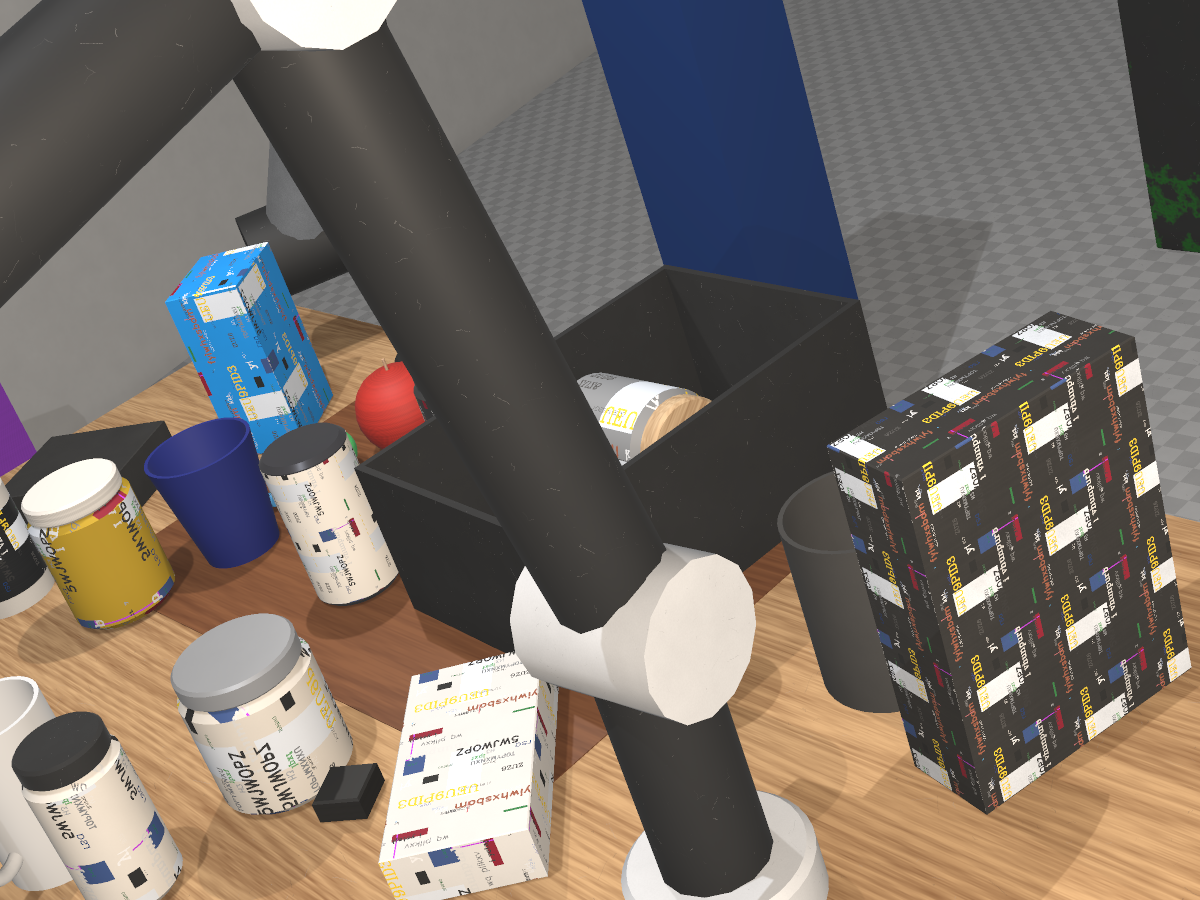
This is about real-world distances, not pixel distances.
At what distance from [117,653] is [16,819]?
265 mm

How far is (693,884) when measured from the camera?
858 millimetres

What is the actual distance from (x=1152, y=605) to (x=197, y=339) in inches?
34.34

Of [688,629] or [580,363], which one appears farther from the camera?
[580,363]

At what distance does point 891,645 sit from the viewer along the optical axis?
0.90 metres

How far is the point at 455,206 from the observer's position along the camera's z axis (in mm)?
665

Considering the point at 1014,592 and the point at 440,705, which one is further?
the point at 440,705

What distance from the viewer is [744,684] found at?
1.05 m

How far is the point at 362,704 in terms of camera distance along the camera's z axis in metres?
1.16

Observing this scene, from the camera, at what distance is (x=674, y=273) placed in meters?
1.31

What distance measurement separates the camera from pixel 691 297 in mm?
1314

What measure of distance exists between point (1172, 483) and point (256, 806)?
1870 millimetres

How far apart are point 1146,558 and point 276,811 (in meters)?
0.54

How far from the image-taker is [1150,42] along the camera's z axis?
9.914 ft

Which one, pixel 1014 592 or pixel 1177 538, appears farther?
pixel 1177 538

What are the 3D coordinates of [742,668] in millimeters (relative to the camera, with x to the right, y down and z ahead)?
(66, 101, 812)

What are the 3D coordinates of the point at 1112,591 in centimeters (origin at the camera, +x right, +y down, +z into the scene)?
(26.3, 7.3, 89.8)

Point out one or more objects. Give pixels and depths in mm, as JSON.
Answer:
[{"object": "block", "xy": [348, 792], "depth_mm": 1051}]
